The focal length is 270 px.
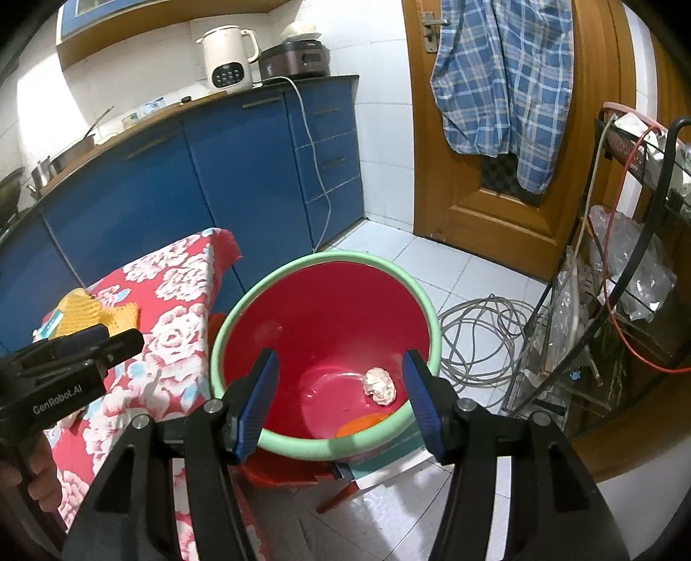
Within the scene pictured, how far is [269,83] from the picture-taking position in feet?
2.611

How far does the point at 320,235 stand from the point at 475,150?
76.0 cm

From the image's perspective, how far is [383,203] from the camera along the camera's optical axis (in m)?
1.310

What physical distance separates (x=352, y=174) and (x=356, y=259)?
1.010 meters

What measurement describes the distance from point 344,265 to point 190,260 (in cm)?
24.8

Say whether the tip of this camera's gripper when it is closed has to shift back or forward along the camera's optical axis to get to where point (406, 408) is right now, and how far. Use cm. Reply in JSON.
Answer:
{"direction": "forward", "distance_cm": 6.5}

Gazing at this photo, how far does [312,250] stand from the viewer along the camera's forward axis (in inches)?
47.35

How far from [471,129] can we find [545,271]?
658 mm

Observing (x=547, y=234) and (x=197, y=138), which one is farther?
(x=547, y=234)

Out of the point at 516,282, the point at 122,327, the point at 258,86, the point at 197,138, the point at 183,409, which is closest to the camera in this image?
the point at 183,409

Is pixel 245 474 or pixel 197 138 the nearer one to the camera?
pixel 245 474

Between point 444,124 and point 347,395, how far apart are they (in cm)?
93.6

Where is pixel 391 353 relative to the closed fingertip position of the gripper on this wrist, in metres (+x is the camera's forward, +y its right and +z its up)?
(0.277, 0.075, -0.071)

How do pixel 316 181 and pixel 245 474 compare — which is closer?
pixel 245 474

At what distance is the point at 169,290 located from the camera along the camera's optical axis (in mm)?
323

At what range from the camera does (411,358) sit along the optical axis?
106 millimetres

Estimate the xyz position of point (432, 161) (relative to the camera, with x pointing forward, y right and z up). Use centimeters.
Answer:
(95.8, 36.4, 51.0)

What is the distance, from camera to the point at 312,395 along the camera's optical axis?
45.4cm

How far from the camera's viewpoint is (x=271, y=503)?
0.508 metres

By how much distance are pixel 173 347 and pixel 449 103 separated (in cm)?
102.9

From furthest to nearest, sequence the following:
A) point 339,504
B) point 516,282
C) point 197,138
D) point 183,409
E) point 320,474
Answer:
1. point 516,282
2. point 197,138
3. point 339,504
4. point 320,474
5. point 183,409

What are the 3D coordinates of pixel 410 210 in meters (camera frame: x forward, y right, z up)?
(1.236, 0.327, 0.367)

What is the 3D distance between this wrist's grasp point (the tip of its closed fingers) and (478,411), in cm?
7.3

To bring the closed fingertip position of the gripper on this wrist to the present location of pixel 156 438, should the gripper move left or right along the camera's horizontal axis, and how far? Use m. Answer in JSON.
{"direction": "left", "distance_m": 0.060}

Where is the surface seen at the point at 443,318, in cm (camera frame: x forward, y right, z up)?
(89.9, 35.9, -11.8)

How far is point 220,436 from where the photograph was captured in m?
0.064

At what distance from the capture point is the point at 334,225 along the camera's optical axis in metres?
1.250
